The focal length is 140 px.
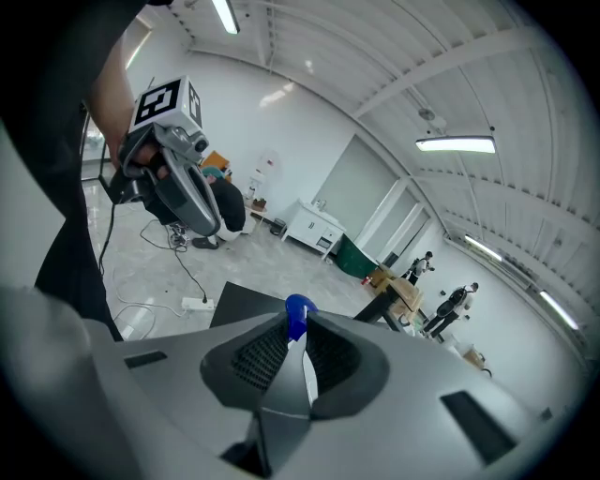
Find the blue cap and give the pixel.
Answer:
[297,312]

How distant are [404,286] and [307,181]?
314.4 cm

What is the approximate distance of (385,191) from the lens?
2.985 meters

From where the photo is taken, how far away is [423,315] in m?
3.324

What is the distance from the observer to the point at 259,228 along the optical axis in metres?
2.547

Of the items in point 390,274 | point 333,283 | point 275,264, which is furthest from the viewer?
point 390,274

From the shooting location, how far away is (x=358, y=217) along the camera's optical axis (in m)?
3.220

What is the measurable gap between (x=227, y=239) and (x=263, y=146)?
1.953 m

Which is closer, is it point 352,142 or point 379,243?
point 352,142

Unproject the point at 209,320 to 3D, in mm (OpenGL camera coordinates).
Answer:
(-612, -535, -786)

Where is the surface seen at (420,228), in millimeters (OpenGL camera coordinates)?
(3784, 400, -3664)

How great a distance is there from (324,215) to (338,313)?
5.743 feet

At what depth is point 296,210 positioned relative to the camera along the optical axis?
261.7 cm

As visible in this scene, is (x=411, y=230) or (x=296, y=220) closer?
(x=296, y=220)

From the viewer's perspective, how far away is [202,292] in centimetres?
92.1

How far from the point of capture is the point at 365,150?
2.552 metres

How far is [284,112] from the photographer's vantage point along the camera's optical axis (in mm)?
2048

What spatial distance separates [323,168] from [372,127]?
1.265 m
